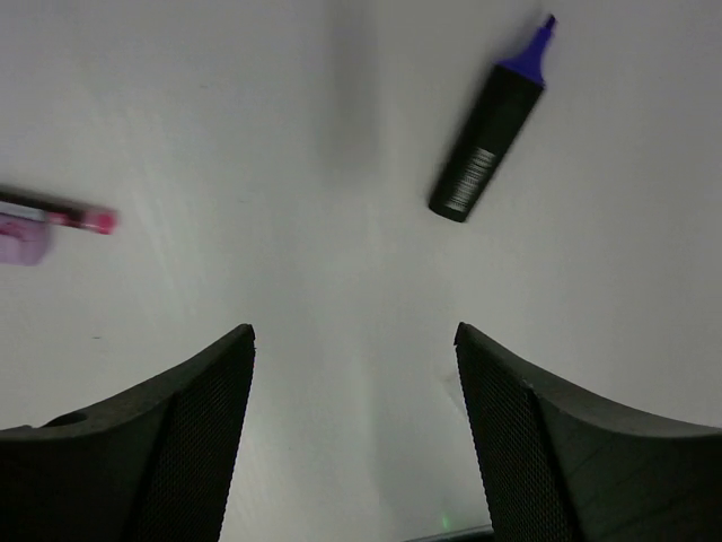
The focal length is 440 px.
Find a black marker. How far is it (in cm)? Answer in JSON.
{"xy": [512, 90], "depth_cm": 19.7}
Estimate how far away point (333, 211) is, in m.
0.227
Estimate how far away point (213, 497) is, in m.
0.106
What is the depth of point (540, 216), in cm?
24.6
